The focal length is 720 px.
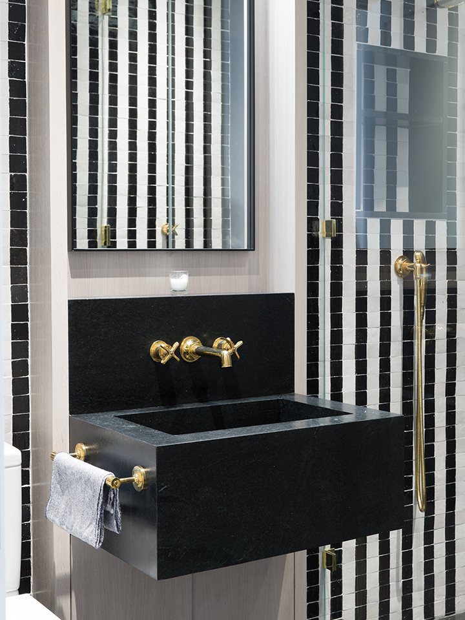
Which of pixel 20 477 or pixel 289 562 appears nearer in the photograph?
pixel 20 477

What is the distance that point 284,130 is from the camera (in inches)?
89.8

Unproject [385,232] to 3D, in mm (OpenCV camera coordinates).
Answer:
(416, -209, 1955)

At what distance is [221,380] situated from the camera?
7.14ft

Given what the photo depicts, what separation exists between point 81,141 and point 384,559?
4.73 ft

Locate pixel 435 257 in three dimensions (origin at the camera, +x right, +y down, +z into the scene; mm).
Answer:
(525, -136, 1863)

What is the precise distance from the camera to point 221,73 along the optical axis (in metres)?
2.26

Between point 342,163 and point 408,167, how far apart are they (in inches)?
9.0

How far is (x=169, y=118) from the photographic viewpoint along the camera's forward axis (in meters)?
2.17

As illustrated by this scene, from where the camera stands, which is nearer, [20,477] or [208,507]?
[208,507]

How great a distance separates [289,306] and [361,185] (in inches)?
18.1

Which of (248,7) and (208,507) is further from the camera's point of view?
(248,7)

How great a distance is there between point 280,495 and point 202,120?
1.16 m

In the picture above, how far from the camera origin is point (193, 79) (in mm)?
2203

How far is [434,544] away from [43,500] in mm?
1069

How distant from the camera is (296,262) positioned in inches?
89.0

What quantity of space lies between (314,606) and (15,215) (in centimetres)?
148

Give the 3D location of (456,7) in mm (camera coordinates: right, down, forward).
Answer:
(552, -746, 1779)

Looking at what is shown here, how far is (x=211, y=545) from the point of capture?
1625 mm

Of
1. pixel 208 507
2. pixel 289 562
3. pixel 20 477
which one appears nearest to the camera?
pixel 208 507

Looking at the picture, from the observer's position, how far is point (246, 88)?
2309 millimetres

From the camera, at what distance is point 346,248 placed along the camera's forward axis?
6.85 feet

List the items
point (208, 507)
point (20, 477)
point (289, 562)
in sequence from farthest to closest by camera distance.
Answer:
point (289, 562)
point (20, 477)
point (208, 507)
